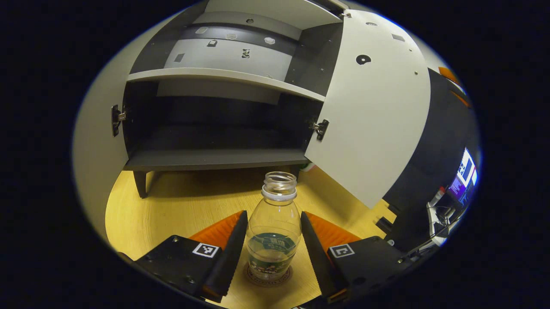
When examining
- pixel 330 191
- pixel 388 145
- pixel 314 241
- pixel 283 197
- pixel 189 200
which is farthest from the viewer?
pixel 330 191

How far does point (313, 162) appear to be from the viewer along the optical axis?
33.9 centimetres

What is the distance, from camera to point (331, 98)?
28.4 centimetres

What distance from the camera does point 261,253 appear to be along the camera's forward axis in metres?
0.110

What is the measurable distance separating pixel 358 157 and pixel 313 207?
0.200 metres

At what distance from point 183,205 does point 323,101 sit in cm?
44.2

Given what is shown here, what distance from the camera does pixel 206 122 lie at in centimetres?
42.7

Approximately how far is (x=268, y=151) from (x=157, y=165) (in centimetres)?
25.9

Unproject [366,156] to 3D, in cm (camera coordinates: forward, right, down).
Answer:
(21.9, 17.5, 0.0)

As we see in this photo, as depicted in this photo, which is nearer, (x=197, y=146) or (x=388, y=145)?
(x=388, y=145)

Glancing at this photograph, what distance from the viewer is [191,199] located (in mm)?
272

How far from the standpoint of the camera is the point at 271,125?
1.801ft

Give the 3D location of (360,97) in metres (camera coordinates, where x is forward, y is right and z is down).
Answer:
(0.218, 0.179, -0.139)

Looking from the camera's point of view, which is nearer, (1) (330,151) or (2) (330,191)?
(1) (330,151)

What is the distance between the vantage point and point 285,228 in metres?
0.114

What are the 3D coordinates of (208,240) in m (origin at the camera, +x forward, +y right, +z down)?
(0.079, -0.052, 0.075)

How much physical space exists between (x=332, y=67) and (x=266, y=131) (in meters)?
0.328

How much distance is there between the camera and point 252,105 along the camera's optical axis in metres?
0.480

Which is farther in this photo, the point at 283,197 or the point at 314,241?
the point at 283,197

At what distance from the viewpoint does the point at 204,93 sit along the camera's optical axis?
14.58 inches

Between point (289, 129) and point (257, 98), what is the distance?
0.185m

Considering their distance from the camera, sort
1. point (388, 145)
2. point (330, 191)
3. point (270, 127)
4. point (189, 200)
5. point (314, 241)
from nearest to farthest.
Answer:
point (314, 241) < point (388, 145) < point (189, 200) < point (330, 191) < point (270, 127)

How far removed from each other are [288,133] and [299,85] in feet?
0.636
